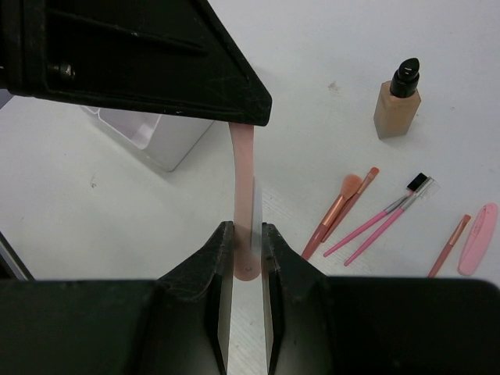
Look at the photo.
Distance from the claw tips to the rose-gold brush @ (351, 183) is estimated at 22 cm.
